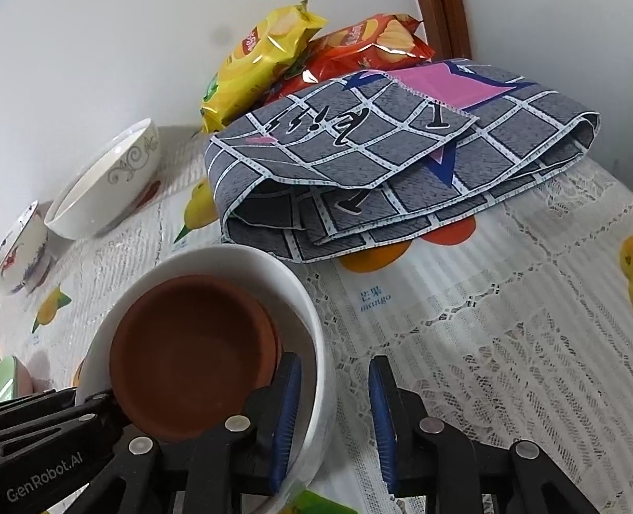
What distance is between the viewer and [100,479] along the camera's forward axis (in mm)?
48

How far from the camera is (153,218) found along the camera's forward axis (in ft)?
0.976

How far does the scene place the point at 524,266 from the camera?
140mm

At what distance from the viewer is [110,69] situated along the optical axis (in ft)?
1.089

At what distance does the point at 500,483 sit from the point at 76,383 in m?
0.288

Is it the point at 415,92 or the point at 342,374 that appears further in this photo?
the point at 415,92

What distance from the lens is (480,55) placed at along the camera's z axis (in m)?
0.378

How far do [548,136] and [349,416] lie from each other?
187 millimetres

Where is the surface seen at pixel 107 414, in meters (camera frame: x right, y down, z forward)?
(-0.082, 0.058, 0.093)

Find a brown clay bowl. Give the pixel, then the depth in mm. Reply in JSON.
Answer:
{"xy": [193, 350], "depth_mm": 128}

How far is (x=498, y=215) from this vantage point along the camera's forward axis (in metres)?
0.164

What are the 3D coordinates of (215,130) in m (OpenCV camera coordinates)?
(-0.121, -0.152, 0.348)

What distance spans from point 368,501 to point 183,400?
0.086 meters

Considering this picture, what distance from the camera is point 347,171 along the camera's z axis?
18.2cm

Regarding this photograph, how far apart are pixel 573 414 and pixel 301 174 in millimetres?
172

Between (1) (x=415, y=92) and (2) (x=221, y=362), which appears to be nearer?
(2) (x=221, y=362)

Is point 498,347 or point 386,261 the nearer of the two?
point 498,347

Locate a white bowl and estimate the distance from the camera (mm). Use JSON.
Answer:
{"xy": [235, 261], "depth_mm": 136}

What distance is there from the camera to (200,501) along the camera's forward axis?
0.047 m

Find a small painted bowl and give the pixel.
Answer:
[17,251]
